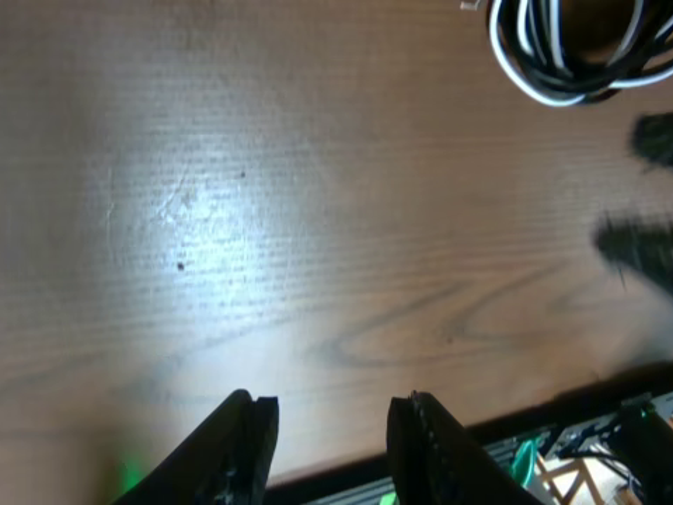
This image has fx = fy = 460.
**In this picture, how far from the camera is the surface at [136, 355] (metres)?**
about 0.235m

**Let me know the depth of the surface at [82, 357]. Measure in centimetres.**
about 22.3cm

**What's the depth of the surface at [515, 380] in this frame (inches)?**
about 16.3in

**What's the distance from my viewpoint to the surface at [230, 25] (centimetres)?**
about 16.1cm

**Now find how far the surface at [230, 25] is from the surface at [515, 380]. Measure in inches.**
about 14.9in

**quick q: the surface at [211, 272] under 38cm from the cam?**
yes

